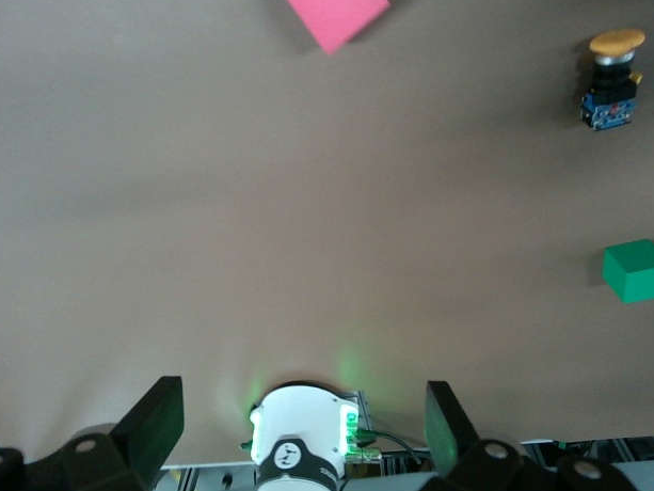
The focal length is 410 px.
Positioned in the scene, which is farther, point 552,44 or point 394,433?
point 394,433

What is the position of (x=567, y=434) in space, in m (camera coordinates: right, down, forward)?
(0.433, 0.342, 0.734)

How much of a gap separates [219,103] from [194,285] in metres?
0.25

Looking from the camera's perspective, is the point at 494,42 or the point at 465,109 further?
the point at 465,109

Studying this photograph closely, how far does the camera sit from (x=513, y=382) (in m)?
0.65

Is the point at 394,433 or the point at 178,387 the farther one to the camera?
the point at 394,433

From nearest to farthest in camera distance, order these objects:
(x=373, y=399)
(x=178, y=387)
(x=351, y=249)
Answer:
(x=178, y=387) → (x=351, y=249) → (x=373, y=399)

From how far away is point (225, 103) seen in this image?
408 mm

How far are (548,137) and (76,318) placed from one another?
0.66 m

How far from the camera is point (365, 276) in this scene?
53.5 cm

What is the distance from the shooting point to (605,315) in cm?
56.0

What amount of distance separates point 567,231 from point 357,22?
346 millimetres

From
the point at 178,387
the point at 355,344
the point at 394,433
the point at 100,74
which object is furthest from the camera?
the point at 394,433

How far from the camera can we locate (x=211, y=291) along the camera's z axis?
1.835 ft

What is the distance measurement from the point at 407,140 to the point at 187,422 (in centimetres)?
63.9

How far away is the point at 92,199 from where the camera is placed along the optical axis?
0.48 meters

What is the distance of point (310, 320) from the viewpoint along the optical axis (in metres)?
0.58

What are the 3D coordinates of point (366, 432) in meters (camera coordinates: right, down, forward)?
(0.069, 0.325, 0.714)

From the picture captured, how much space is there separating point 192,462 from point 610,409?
788 mm

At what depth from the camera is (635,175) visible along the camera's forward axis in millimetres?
439

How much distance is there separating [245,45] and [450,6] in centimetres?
18.4

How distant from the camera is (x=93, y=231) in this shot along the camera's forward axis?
50.6 cm

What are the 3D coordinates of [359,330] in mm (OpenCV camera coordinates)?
(46, 122, 593)
